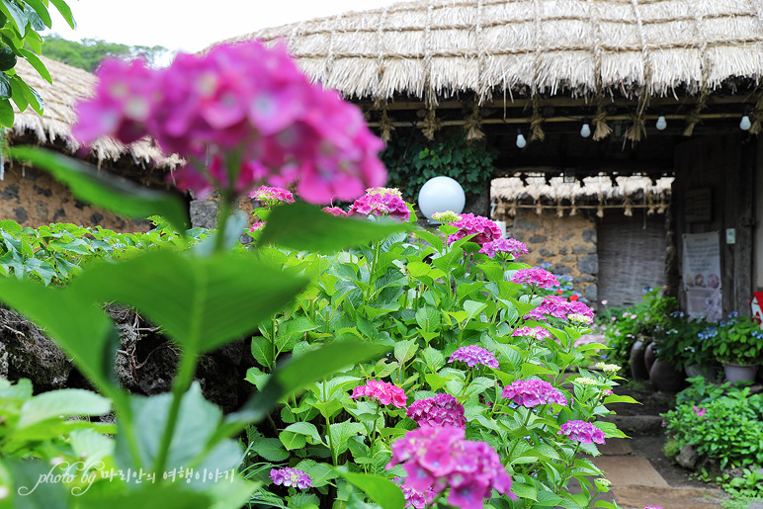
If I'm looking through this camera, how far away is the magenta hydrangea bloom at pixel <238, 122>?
about 39.0cm
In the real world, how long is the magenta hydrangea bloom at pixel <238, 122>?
about 15.1cm
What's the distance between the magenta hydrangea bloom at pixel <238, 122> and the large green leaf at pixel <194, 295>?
about 9.2cm
